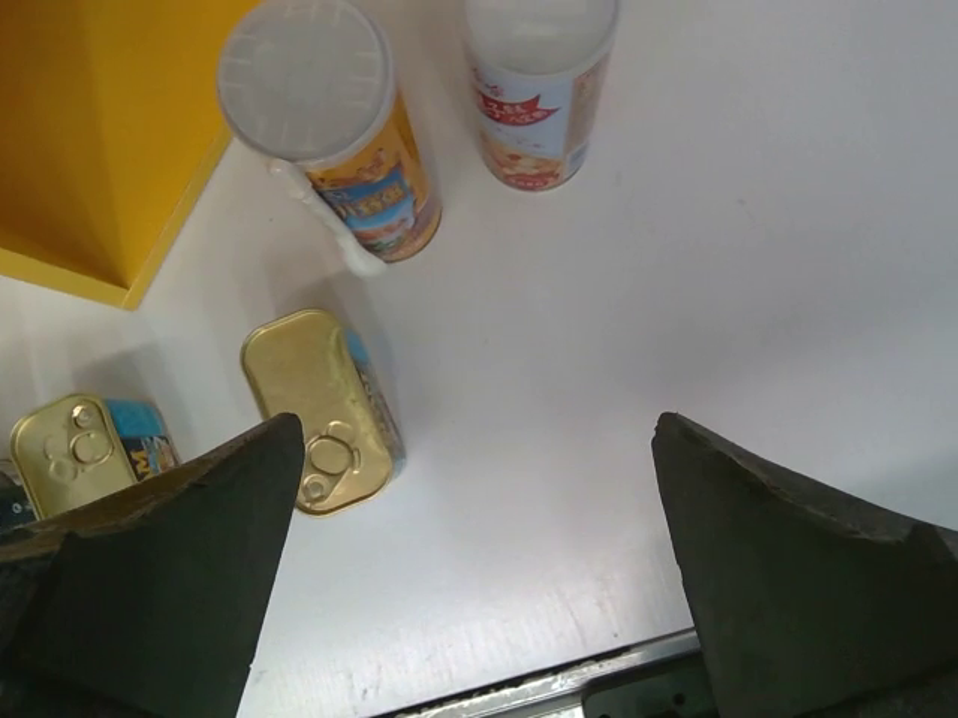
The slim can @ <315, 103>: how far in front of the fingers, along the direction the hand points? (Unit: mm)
120 mm
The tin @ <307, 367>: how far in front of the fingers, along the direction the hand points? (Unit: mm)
101 mm
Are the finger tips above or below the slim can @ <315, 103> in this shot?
below
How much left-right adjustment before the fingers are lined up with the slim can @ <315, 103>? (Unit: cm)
left 5.7 cm
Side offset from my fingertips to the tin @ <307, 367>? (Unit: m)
left 0.086 m
